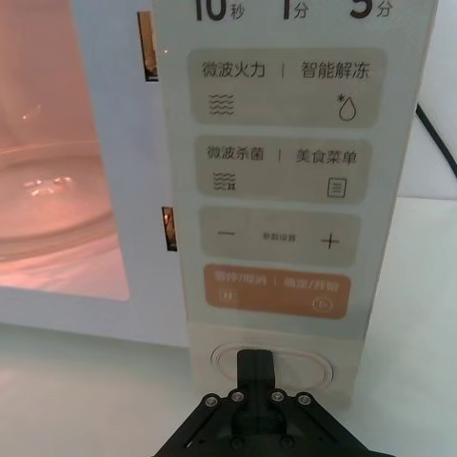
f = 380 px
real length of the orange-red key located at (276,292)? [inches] 2.4
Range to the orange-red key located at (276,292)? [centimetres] 15.7
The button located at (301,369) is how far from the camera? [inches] 7.1
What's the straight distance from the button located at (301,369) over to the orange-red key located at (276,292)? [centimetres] 4.8
